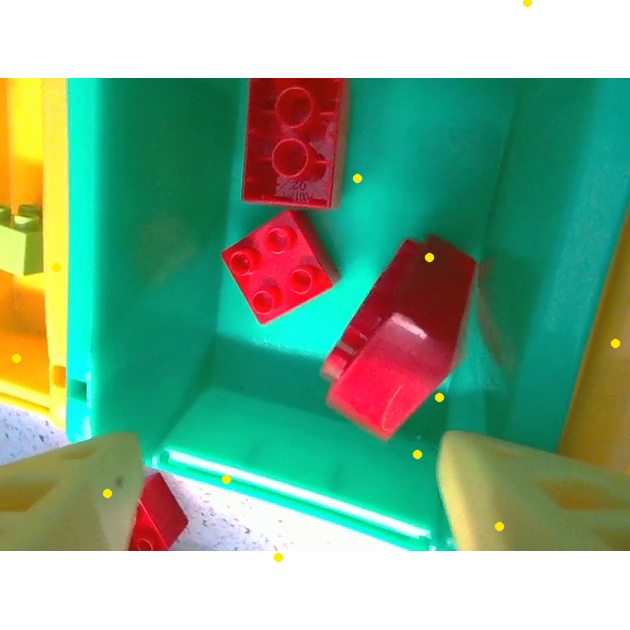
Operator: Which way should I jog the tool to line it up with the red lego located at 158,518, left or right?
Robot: Left
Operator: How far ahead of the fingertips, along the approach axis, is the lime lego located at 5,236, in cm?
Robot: 10.1 cm
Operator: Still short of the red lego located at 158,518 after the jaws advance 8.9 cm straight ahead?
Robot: No
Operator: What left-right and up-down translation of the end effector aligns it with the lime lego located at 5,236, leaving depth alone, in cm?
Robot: 11.9 cm to the left, 1.6 cm up
